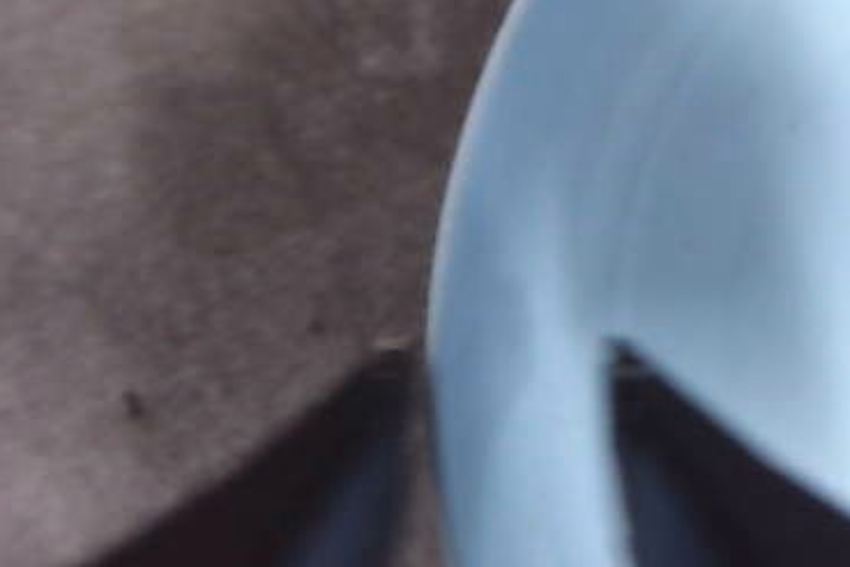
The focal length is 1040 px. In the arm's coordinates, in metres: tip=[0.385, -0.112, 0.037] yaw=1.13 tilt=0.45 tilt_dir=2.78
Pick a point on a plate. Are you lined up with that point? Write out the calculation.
Plate: at (846, 125)
Where the gripper would land: (511, 363)
Offset right in the picture ~ 0.050 m
Offset up in the picture ~ 0.035 m
Picture right, in the arm's axes = (cos(yaw), sin(yaw)) = (cos(1.13), sin(1.13)) = (0.427, 0.904)
Picture up, in the arm's axes = (-sin(yaw), cos(yaw)) = (-0.904, 0.427)
Move = offset right * picture right + offset up * picture up = 0.050 * (0.427, 0.904) + 0.035 * (-0.904, 0.427) = (-0.010, 0.060) m
New position = tip + move = (0.385, -0.112) + (-0.010, 0.060) = (0.375, -0.052) m
Length of the move = sqrt((-0.010)**2 + 0.060**2) = 0.061 m
Lined up (within 0.02 m)? 0.061 >= 0.02, so no
